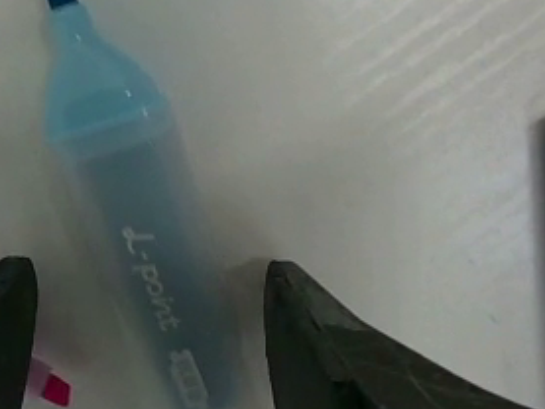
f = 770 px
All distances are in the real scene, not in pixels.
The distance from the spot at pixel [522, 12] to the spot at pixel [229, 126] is 2.2 in.
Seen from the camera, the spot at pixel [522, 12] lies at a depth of 5.5 in.
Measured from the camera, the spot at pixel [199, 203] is 5.8 in away.
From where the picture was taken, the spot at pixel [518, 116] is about 5.8 in away.
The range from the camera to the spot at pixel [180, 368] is 6.0 in.
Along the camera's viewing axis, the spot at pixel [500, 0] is 5.5 in out.
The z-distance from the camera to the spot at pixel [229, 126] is 5.6 in.
